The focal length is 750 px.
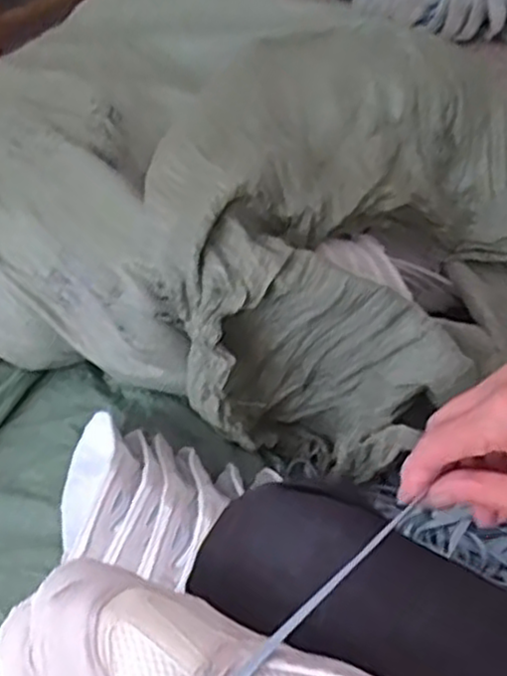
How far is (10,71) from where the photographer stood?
107.8 cm

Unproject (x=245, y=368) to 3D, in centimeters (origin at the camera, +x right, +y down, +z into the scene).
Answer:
(-1.0, 3.4, 83.8)

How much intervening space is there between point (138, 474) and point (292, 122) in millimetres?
454

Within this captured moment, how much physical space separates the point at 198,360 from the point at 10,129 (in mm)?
411

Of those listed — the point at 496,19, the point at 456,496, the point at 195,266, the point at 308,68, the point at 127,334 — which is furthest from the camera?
the point at 496,19

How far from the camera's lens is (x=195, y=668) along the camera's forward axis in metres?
0.33

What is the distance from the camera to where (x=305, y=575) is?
1.296ft

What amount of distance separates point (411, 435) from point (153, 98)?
1.785 ft

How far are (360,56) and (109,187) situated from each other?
0.37 m

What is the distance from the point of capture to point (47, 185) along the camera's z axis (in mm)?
895

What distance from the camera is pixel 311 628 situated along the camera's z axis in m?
0.38

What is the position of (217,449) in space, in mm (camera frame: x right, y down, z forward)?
(-47, 145, 964)

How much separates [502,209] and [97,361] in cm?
60.8

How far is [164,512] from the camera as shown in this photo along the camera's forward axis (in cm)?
74.5

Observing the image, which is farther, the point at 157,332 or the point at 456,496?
the point at 157,332

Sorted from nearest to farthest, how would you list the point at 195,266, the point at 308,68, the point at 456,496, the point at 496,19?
the point at 456,496 → the point at 195,266 → the point at 308,68 → the point at 496,19

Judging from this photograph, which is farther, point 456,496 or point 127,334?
point 127,334

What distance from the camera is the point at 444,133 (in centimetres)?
105.5

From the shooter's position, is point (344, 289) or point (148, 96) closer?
point (344, 289)

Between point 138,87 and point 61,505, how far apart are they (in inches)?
21.99

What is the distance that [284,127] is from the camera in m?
0.92

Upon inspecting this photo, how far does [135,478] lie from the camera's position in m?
0.78

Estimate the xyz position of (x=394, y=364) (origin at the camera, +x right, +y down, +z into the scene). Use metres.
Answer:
(0.159, 0.031, 0.862)
